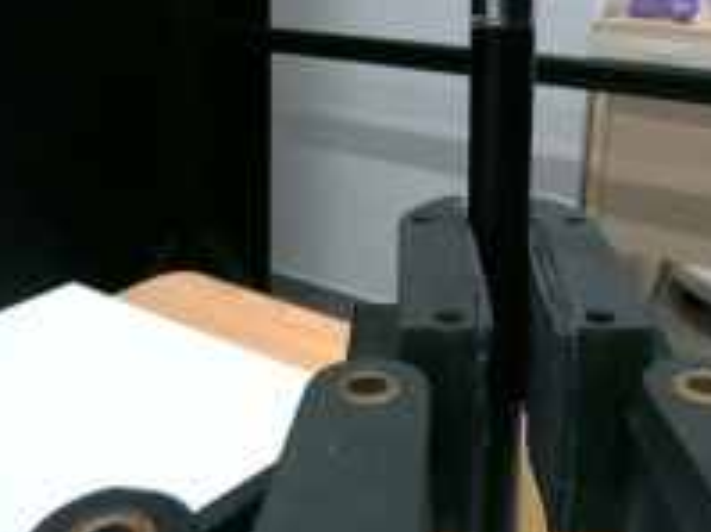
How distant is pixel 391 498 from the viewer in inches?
2.28

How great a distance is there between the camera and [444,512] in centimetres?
8.0

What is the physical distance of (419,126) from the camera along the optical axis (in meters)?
1.59

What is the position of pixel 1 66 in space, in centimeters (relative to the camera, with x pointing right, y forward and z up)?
(-58.9, 134.0, 33.8)

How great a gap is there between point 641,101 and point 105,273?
1.08 m

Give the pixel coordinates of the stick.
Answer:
(501,112)

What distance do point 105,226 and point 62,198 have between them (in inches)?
4.53

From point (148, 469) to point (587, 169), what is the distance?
1.16m

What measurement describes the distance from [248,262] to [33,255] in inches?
15.53

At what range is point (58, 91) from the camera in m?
1.43

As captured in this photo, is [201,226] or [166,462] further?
[201,226]

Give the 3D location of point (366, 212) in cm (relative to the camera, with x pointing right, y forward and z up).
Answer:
(2.8, 174.1, 12.1)

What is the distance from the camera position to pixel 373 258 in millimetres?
1765

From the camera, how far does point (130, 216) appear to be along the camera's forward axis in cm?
161.7

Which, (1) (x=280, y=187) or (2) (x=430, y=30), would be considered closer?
(2) (x=430, y=30)

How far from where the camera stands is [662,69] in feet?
3.21

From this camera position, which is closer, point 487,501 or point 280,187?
point 487,501

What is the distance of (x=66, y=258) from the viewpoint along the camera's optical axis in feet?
5.01
